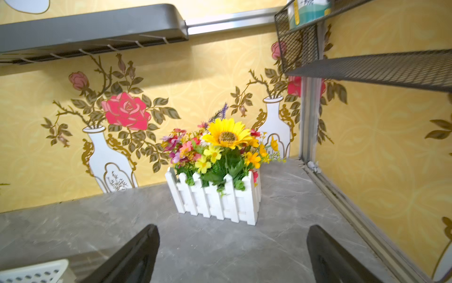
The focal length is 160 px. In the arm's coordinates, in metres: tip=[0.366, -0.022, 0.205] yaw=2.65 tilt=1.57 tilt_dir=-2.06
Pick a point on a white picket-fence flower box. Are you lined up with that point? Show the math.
White picket-fence flower box: pixel (217, 203)
Where the gripper would land if lowered vertically: below the picture
Gap right in the picture: about -0.054 m
Gap up in the picture: about 0.194 m
Picture right, in the arm's axes = (cos(yaw), sin(yaw)) = (cos(2.65), sin(2.65)) = (-0.882, 0.472)
Picture up, in the arm's axes = (-sin(yaw), cos(yaw)) = (-0.472, -0.882)
Move = gap right * picture right + gap up * picture up = -0.054 * (-0.882, 0.472) + 0.194 * (-0.472, -0.882) = (-0.044, -0.197) m
Target = tip + move = (0.366, -0.022) + (-0.044, -0.197) = (0.322, -0.219) m
Length of the move = sqrt((-0.044)^2 + (-0.197)^2) = 0.202 m
Lined up (within 0.02 m)? 0.202 >= 0.02, so no
